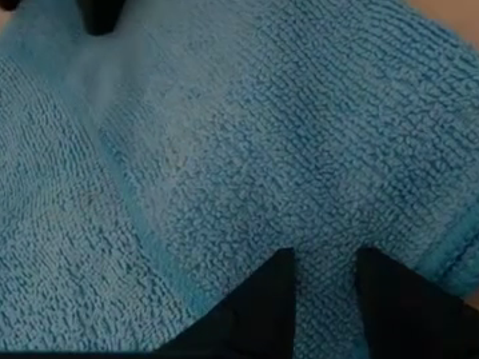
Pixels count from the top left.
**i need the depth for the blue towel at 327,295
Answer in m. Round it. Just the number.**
0.11

